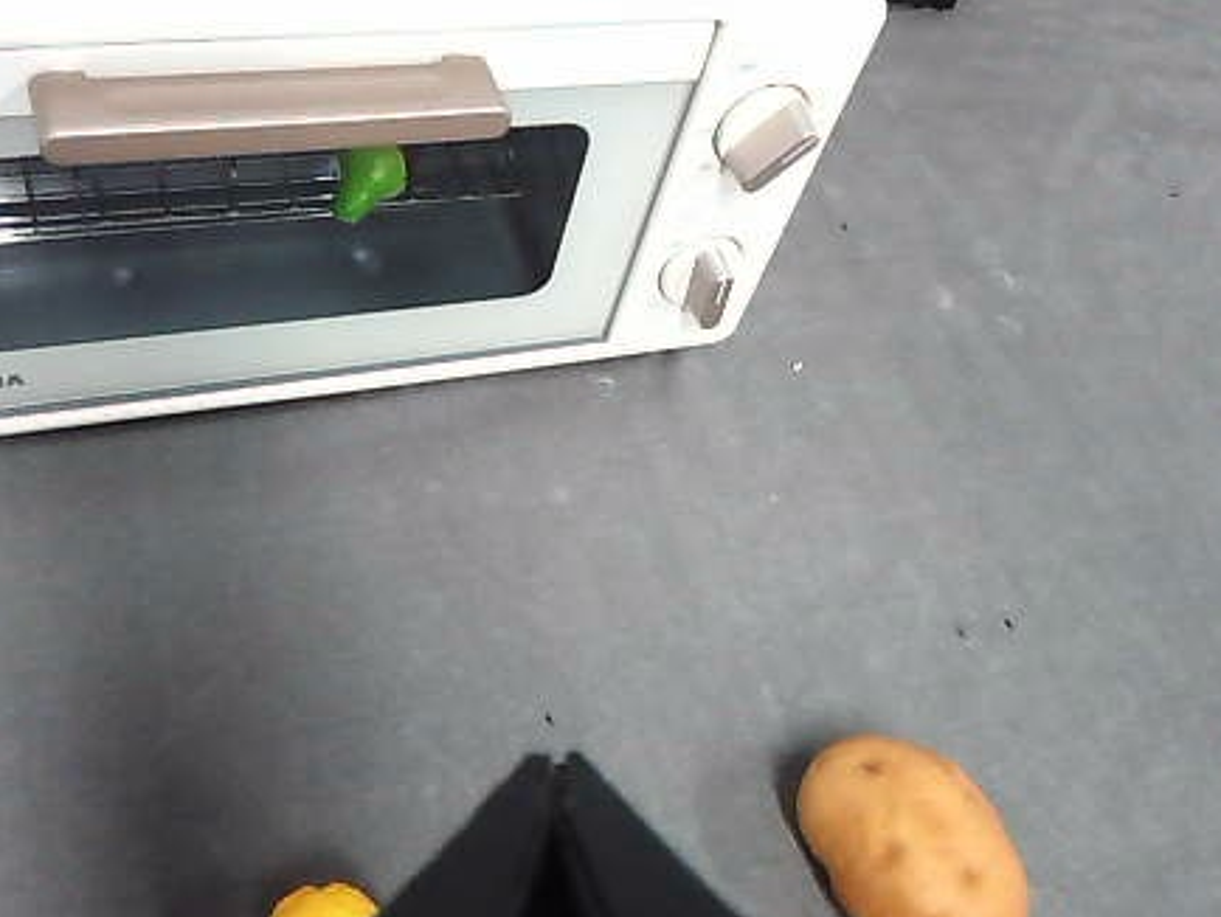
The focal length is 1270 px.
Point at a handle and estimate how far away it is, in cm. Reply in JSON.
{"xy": [384, 102], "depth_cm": 37.8}
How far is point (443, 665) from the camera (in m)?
0.50
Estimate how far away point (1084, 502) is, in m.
0.62
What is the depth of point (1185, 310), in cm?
70.6
